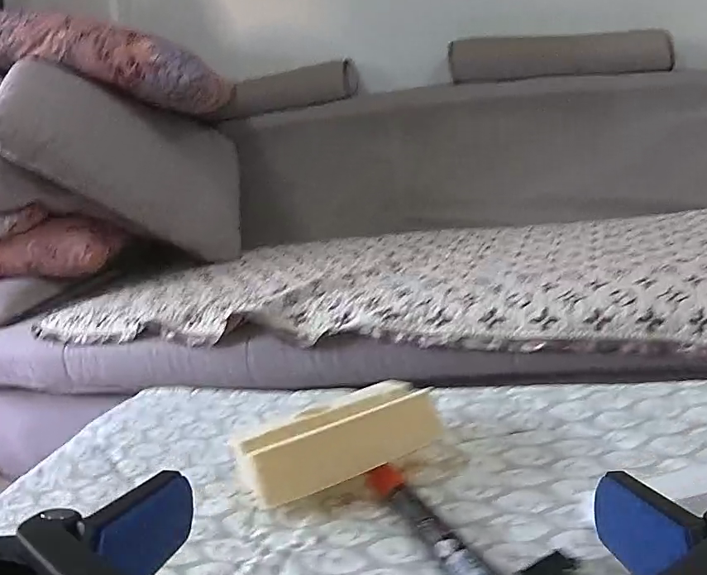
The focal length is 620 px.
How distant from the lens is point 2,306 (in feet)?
3.307

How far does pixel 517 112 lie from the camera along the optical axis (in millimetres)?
1295

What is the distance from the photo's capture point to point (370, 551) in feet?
0.808

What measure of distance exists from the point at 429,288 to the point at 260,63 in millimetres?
963

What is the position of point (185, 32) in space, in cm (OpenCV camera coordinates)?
(-46.4, -69.6, 153.9)

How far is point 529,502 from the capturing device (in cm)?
26.1

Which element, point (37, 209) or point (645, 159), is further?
point (645, 159)

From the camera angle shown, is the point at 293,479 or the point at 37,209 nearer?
the point at 293,479

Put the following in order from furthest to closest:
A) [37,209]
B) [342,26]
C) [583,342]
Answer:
[342,26]
[37,209]
[583,342]

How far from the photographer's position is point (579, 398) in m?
0.351

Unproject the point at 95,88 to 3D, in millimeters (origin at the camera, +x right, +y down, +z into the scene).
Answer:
(-525, -406, 1128)

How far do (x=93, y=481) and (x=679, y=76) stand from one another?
4.437ft

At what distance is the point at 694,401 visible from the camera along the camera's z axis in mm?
317

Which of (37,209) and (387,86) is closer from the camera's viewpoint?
(37,209)

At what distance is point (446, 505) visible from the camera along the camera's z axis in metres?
0.272

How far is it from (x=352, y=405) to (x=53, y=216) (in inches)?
39.65

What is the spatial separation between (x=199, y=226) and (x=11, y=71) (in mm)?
529

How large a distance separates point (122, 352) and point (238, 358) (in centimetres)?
19.8

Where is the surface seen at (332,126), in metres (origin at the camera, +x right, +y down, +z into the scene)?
(-0.051, -0.376, 1.413)

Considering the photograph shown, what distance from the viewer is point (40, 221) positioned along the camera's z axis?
1095 mm

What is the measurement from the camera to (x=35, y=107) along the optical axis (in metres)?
1.007

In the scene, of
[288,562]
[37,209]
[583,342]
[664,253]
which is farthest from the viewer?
[37,209]

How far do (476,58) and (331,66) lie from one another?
13.57 inches
